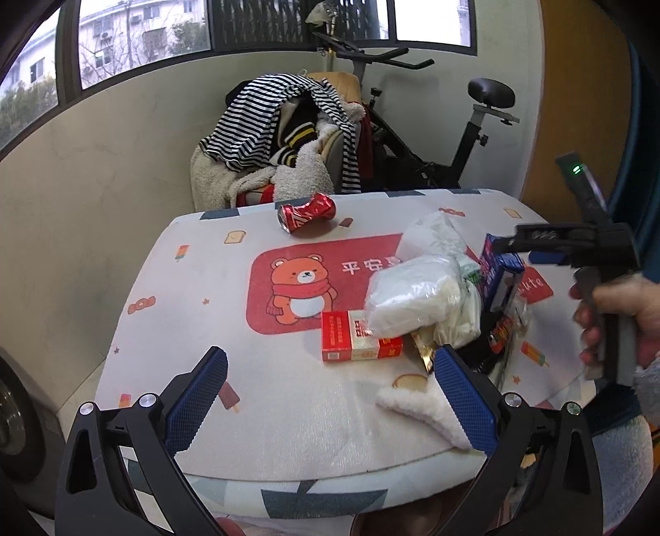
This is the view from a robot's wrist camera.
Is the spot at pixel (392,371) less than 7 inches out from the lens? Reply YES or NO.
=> NO
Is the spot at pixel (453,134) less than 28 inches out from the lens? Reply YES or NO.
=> NO
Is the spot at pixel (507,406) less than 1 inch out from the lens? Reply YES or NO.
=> NO
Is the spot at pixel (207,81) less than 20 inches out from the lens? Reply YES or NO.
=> NO
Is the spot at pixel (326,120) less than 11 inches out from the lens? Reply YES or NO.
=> NO
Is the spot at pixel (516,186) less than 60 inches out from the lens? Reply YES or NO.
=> YES
